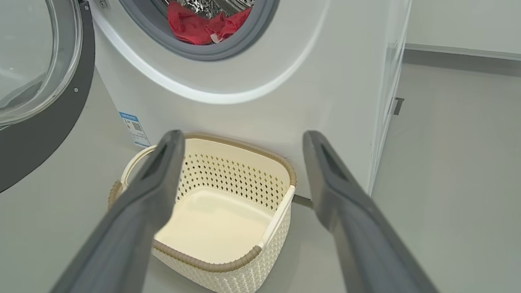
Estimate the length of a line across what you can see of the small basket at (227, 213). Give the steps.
Actual size ≈ 24.5 cm
Endpoints: (205, 287), (248, 145)
Size in pixels = √((248 - 205)² + (287 - 145)²) = 148 px
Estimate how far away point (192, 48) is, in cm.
51.0
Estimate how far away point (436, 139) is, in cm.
67.7
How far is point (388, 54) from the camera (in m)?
0.368
